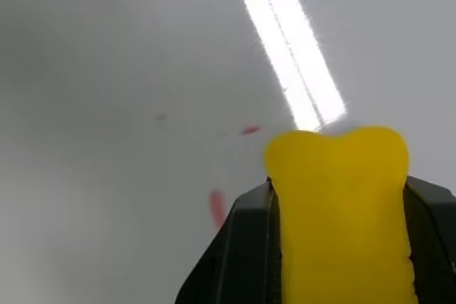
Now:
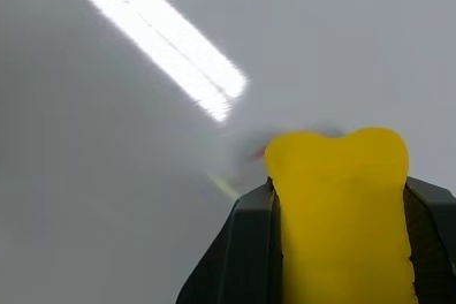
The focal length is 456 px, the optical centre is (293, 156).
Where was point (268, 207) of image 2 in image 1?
on the gripper
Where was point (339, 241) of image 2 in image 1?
moved
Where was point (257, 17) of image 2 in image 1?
out of view
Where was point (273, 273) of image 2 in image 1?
on the gripper
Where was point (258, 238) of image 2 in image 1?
on the gripper
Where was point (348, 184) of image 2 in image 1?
moved
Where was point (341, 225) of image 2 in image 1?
moved
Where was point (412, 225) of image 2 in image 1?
on the gripper
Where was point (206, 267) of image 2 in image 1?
on the gripper
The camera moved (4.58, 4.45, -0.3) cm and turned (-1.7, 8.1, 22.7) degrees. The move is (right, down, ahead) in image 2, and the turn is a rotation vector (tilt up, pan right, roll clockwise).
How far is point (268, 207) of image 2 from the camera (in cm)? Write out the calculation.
Same point in image 1: it moves with the camera, so can't triangulate
Depth by eye: about 8.3 cm
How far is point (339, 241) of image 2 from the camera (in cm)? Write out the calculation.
Same point in image 1: it moved, so can't triangulate
Depth by eye: about 8.7 cm
